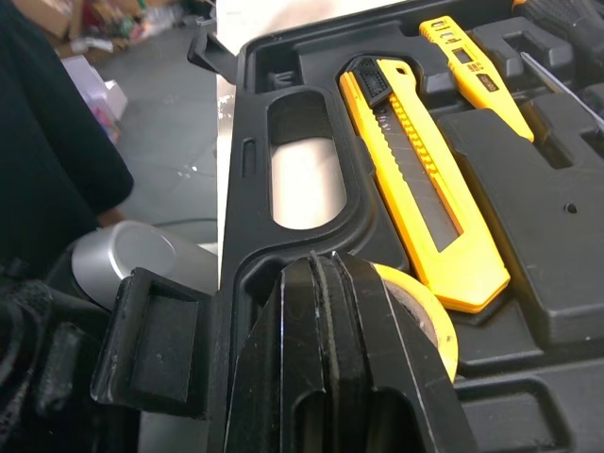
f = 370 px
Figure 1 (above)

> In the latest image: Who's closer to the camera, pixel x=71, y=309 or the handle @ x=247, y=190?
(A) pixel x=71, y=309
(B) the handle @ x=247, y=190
B
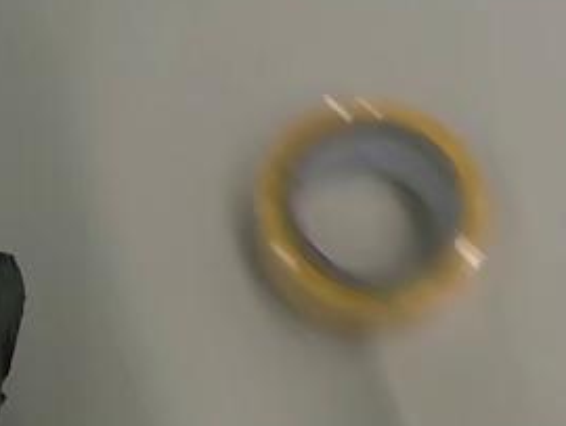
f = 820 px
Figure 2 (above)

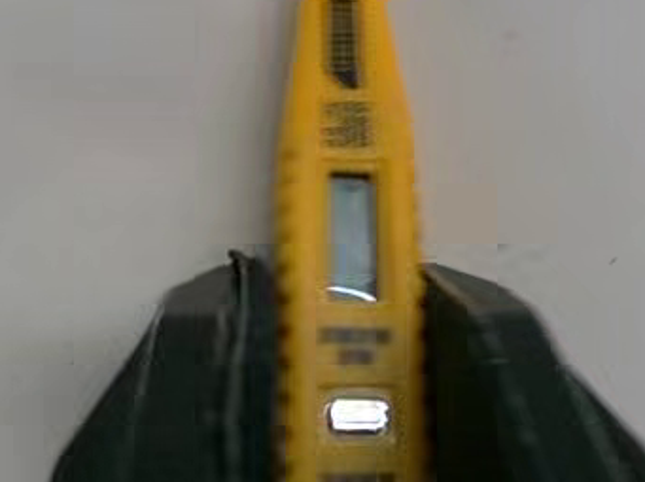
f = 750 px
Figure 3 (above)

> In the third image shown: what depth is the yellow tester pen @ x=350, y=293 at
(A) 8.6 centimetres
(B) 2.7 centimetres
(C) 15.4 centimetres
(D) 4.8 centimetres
A
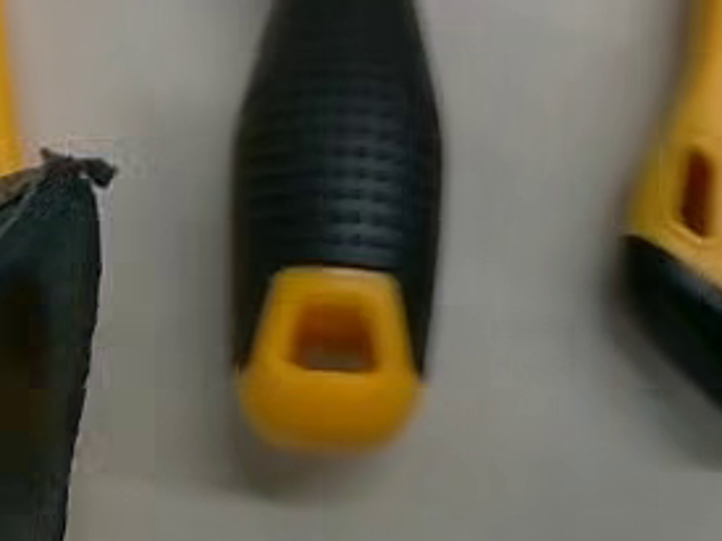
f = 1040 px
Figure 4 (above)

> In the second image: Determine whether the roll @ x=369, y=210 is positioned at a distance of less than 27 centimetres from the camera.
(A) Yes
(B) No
A
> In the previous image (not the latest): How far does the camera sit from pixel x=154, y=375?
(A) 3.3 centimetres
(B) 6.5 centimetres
B
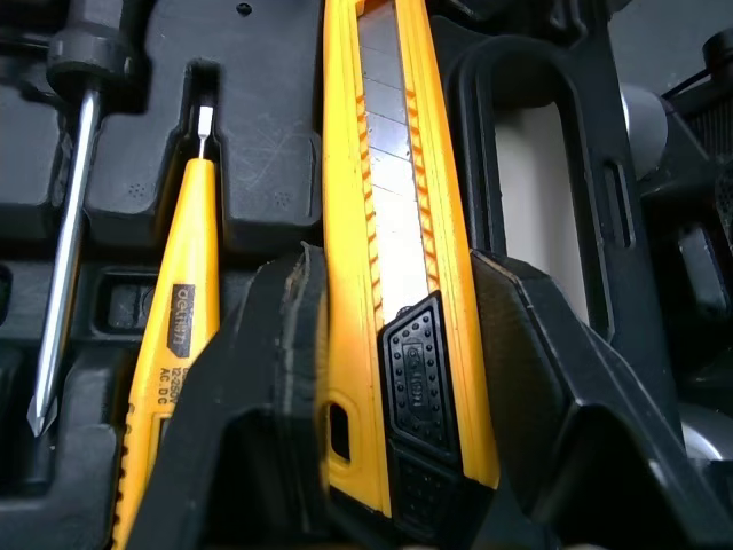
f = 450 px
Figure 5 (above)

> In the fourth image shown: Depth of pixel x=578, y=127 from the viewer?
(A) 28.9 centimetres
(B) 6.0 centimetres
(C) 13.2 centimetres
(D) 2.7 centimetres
C
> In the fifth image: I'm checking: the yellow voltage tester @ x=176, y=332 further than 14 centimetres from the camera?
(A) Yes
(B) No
B
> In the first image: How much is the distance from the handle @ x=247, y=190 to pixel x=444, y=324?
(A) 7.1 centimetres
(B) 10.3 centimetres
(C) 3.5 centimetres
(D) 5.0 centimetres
A
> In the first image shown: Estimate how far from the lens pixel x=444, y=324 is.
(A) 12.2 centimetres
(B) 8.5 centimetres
B
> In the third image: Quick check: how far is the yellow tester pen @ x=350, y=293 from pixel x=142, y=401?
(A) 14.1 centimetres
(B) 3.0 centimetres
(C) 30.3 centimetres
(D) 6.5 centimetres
B
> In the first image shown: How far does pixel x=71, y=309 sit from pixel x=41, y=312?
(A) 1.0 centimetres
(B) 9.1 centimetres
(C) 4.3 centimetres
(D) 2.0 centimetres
D
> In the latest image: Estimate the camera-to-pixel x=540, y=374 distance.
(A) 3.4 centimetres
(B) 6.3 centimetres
B
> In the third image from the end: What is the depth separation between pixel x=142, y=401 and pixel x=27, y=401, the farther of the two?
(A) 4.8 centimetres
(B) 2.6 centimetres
B
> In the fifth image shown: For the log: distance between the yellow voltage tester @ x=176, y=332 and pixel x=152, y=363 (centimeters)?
0.7 centimetres
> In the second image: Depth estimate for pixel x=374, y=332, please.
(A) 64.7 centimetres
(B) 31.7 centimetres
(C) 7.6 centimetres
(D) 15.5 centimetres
D
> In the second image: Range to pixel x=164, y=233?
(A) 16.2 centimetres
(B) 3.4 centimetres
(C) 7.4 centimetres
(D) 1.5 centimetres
A
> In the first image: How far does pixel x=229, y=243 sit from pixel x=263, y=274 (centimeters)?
1.3 centimetres
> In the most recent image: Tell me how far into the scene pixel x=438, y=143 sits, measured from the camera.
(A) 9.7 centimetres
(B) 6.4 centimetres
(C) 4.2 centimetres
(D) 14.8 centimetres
A
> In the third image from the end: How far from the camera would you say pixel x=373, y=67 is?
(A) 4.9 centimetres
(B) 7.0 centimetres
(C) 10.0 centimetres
C
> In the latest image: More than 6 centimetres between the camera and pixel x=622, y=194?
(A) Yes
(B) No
A
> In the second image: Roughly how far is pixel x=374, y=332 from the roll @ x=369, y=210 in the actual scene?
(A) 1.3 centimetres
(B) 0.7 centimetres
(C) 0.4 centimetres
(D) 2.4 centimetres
D
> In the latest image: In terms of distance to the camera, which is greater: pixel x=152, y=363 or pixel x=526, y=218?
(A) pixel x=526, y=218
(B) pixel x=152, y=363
A
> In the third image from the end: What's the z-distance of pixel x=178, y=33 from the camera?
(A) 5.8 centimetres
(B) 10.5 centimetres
B
